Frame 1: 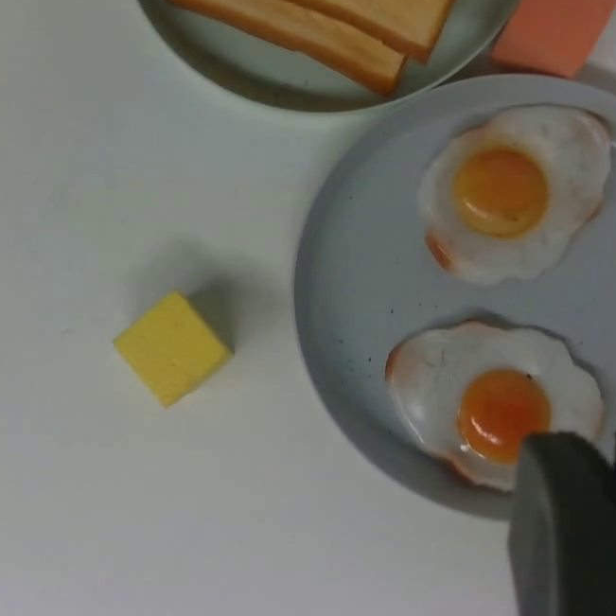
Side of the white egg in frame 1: right.
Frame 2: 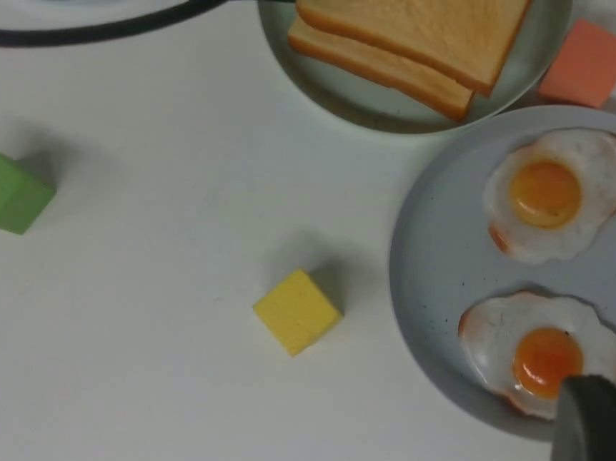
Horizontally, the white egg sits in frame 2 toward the right.
